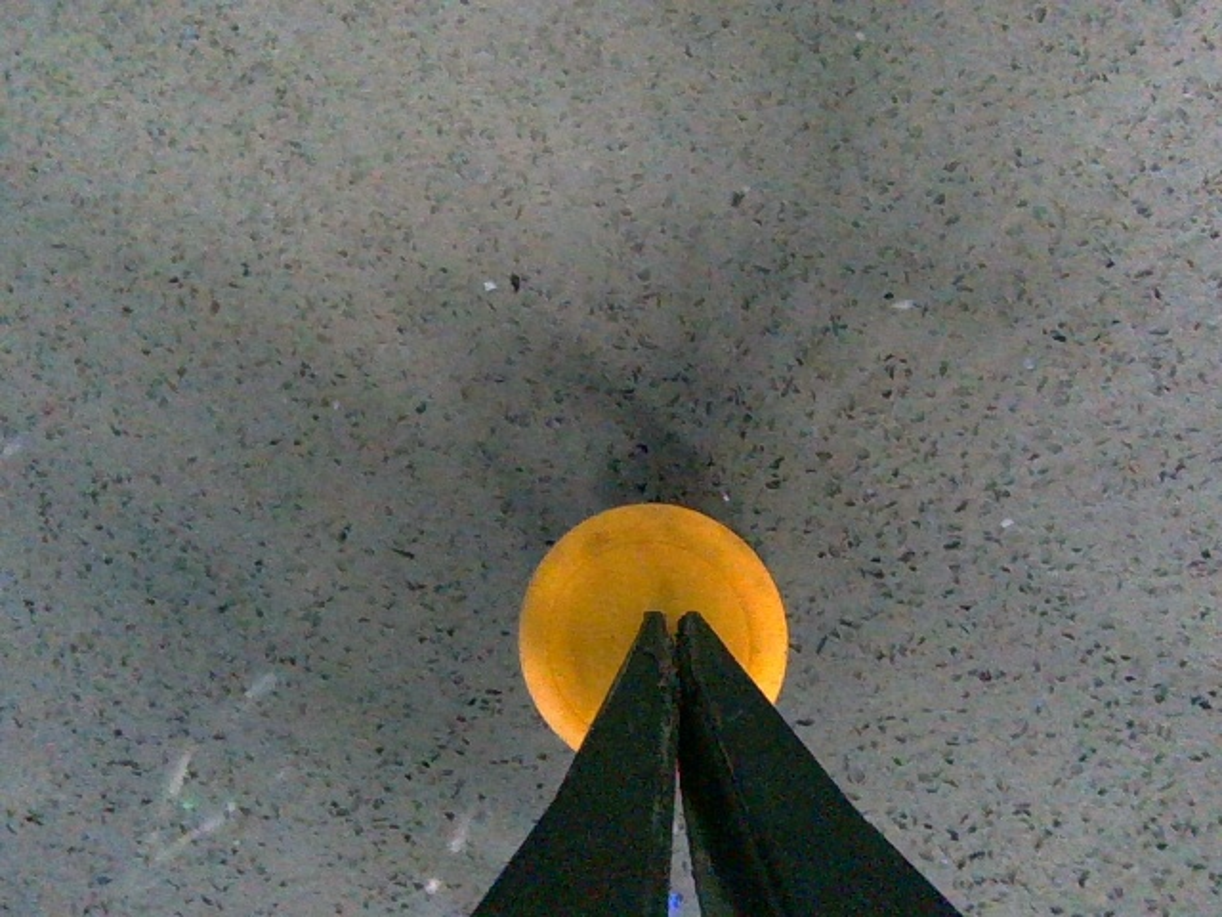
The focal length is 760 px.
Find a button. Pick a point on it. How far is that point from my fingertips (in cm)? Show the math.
Where the fingertips would meet: at (671, 638), depth ~ 10.0 cm
Button: at (611, 583), depth ~ 10.1 cm
Forward = object depth - fingertip depth = 10.1 - 10.0 = 0.1 cm
Right of the fingertips ~ -0.8 cm
Down from the fingertips ~ -0.7 cm
Total distance = sqrt(forward**2 + right**2 + down**2) = sqrt(0.1**2 + (-0.8)**2 + (-0.7)**2) = 1.1 cm
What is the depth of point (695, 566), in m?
0.100
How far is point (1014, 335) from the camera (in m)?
0.162
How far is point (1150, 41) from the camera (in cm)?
16.4
